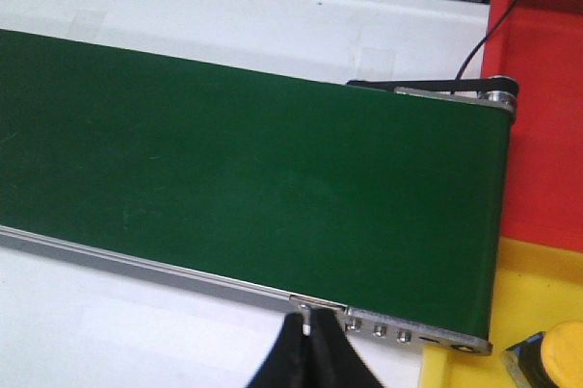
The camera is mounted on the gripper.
(1) to get to the yellow button located at (579,353), which way does the gripper go and how far on each axis
Solution: 136 millimetres right; 78 millimetres down; 107 millimetres forward
(2) to get to the red tray located at (555,45), which way does the gripper go and how far on each axis
Solution: 209 millimetres right; 67 millimetres up; 339 millimetres forward
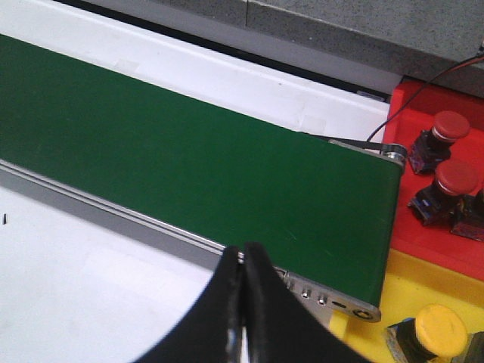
(3) to get to the yellow tray located at (417,283), which way does the gripper go and how far on each axis
Solution: 172 millimetres right; 162 millimetres down; 214 millimetres forward
(4) to get to the yellow button located at (441,330), which way does the gripper go and how far on each axis
Solution: 145 millimetres right; 136 millimetres down; 122 millimetres forward
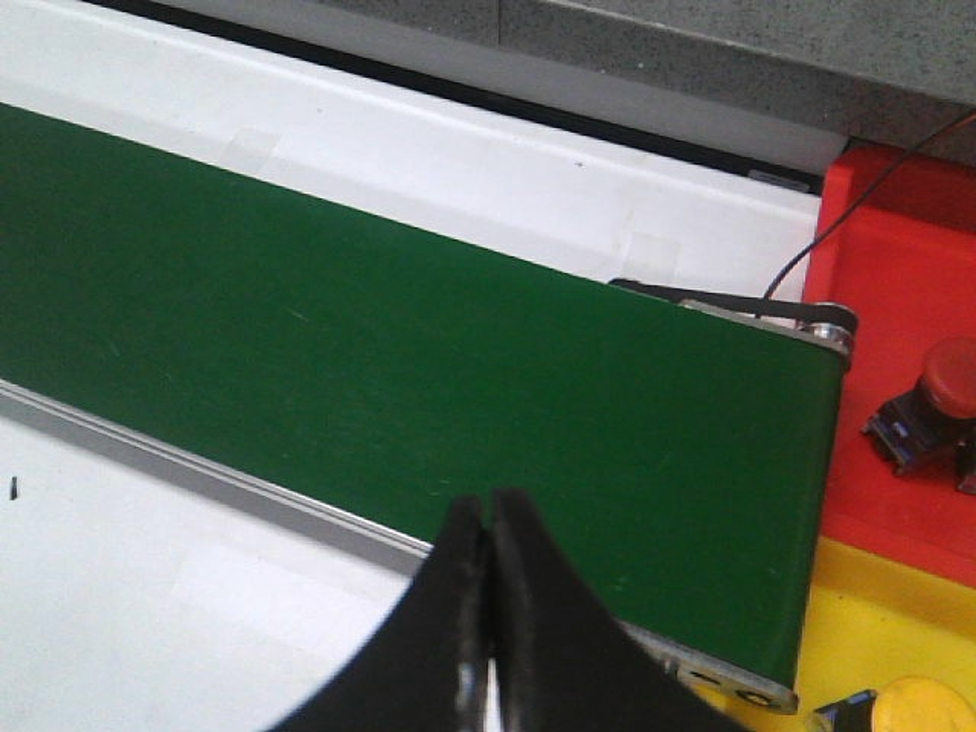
(5) to get to the yellow button located at (909,705), which way does the gripper go and how far on each axis
Solution: 143 millimetres right; 136 millimetres down; 104 millimetres forward
